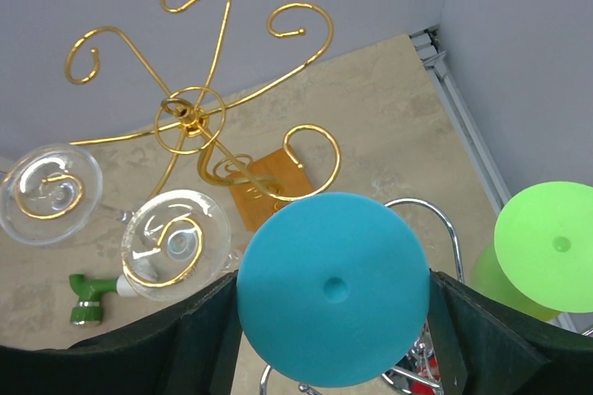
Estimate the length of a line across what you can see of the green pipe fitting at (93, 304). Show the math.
Real span: about 6.9 cm
Opposite edges: (93, 279), (93, 325)
Apparent span = 325 - 279 = 46 px
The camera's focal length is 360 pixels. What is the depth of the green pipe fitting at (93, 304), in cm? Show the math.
Distance from the camera = focal length * real span / apparent span = 360 * 6.9 / 46 = 54.0 cm
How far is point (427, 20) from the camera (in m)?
0.637
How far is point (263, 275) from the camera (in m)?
0.124
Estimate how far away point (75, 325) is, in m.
0.558
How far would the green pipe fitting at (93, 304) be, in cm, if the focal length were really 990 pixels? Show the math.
Distance from the camera = focal length * real span / apparent span = 990 * 6.9 / 46 = 148.5 cm
